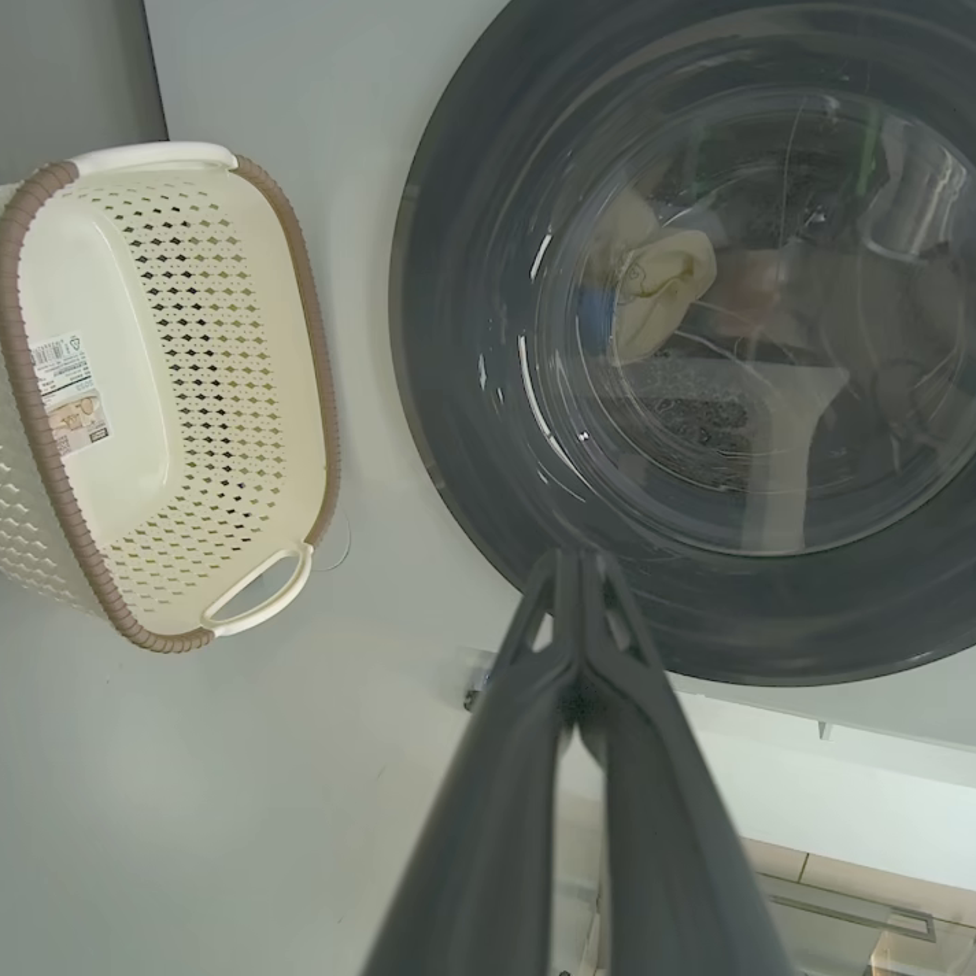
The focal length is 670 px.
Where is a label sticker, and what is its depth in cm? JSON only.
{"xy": [59, 355], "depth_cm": 44.9}
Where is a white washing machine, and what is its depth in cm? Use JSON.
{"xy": [887, 305], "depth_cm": 42.4}
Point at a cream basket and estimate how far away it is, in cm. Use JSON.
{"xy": [96, 298], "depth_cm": 46.0}
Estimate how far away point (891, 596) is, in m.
0.441
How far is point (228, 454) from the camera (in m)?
0.528
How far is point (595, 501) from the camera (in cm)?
50.8
